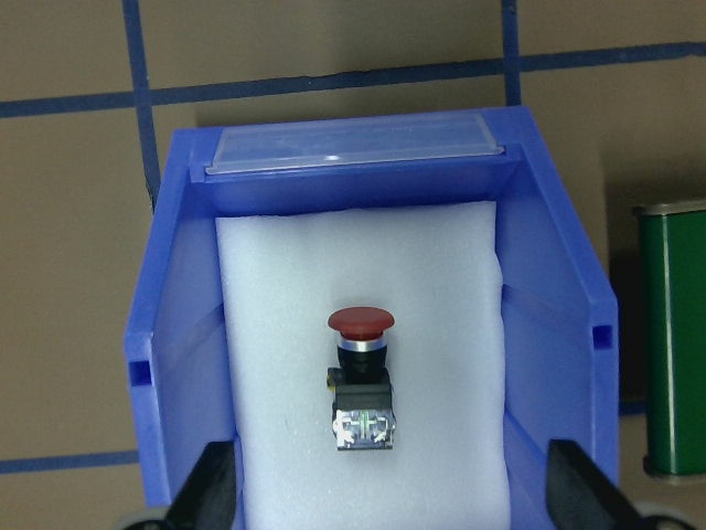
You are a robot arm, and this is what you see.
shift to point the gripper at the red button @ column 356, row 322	Left: 13 millimeters / up: 12 millimeters
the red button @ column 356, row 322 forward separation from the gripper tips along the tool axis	126 millimeters
